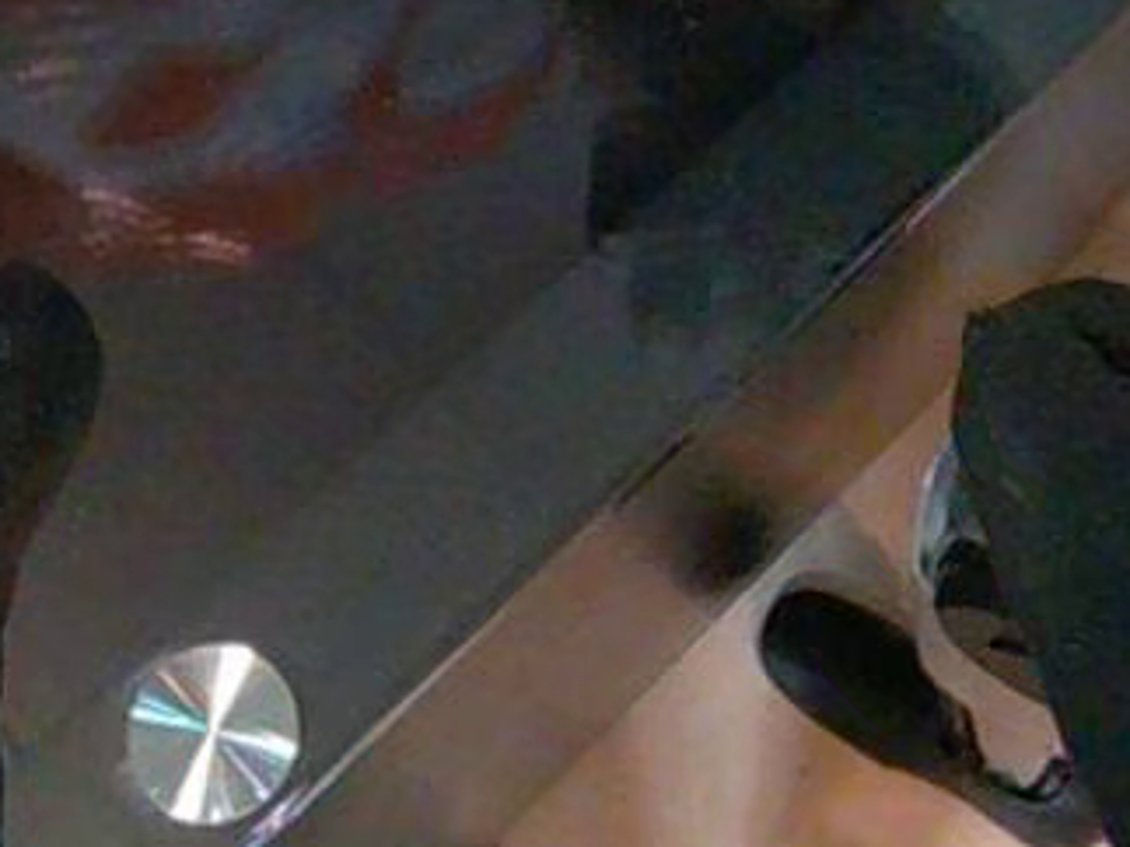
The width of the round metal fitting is 2.7 cm.
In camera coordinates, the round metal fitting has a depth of 21.5 cm.
